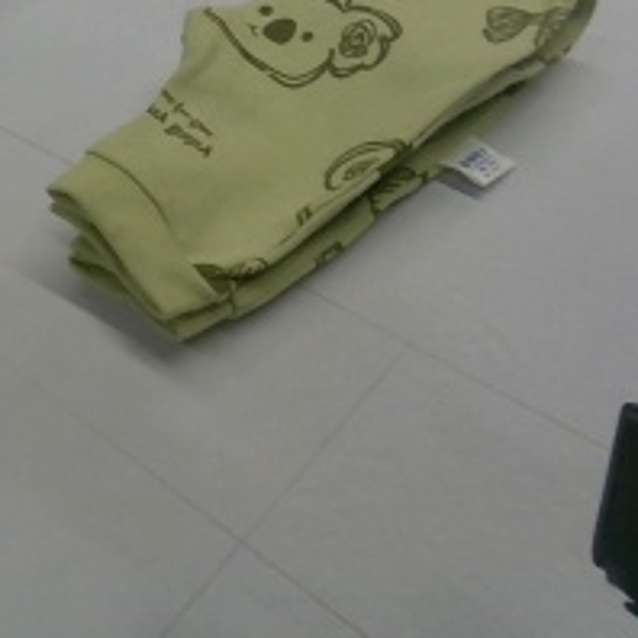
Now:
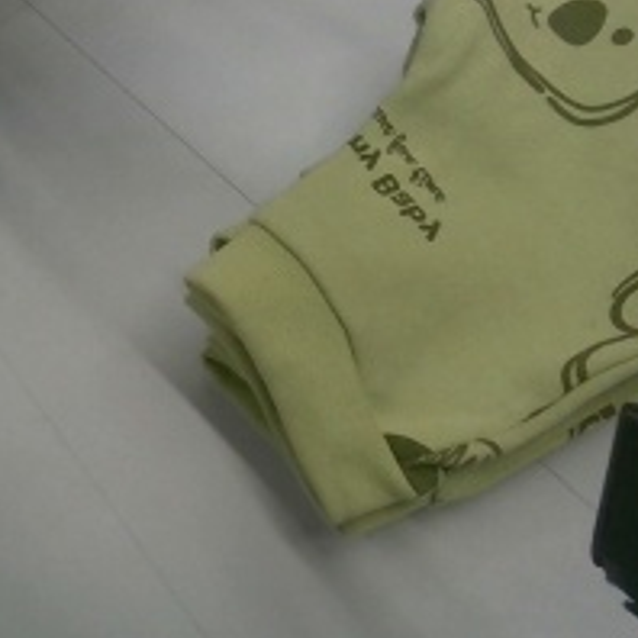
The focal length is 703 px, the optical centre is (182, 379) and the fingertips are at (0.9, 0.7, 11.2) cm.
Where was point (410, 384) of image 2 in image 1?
[206, 237]
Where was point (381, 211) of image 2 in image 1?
[172, 143]
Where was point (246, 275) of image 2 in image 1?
[88, 179]
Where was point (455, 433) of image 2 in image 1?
[237, 258]
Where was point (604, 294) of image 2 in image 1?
[319, 175]
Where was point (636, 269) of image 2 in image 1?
[335, 158]
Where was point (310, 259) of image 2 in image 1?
[131, 169]
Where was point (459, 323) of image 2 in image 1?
[232, 202]
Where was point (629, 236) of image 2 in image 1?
[329, 141]
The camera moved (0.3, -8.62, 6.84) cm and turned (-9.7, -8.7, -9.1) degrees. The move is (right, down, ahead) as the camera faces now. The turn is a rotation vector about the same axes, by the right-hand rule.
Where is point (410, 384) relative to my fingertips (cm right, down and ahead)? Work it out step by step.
Same point in image 1: (206, 237)
Lens distortion: small
Corrected for the turn = (206, 237) rotated by (9.7, 8.7, 9.1) degrees = (352, 118)
Disparity in y = 118 − 384 = -266 px
Pixels from centre = 118 − 379 = -261 px
Depth = (focal length × move down − pixels from centre × move ahead) ÷ disparity = (703 × (-8.62) − (-261) × 6.84) ÷ (-266) = (-6059.86 − (-1785.24)) ÷ (-266) = -4274.62 ÷ (-266) = 16.1 cm
Right of the camera = (x − centre x) × depth ÷ focal length = (410 − 182) × 16.1 ÷ 703 = 5.2 cm
Down from the camera = (y − centre y) × depth ÷ focal length = (384 − 379) × 16.1 ÷ 703 = 0.1 cm
Offset = (right, down, depth) − fingertips = (5.2, 0.1, 16.1) − (0.9, 0.7, 11.2) = (4.3, -0.6, 4.9) cm
Is that point where the fingertips would close? no
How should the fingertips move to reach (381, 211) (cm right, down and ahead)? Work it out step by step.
Same point in image 1: (172, 143)
Lens distortion: small
Corrected for the turn = (172, 143) rotated by (9.7, 8.7, 9.1) degrees = (334, 7)
Disparity in y = 7 − 211 = -204 px
Pixels from centre = 7 − 379 = -372 px
Depth = (focal length × move down − pixels from centre × move ahead) ÷ disparity = (703 × (-8.62) − (-372) × 6.84) ÷ (-204) = (-6059.86 − (-2544.48)) ÷ (-204) = -3515.38 ÷ (-204) = 17.2 cm
Right of the camera = (x − centre x) × depth ÷ focal length = (381 − 182) × 17.2 ÷ 703 = 4.9 cm
Down from the camera = (y − centre y) × depth ÷ focal length = (211 − 379) × 17.2 ÷ 703 = -4.1 cm
Offset = (right, down, depth) − fingertips = (4.9, -4.1, 17.2) − (0.9, 0.7, 11.2) = (4.0, -4.8, 6.0) cm
Is that point where the fingertips would close? no
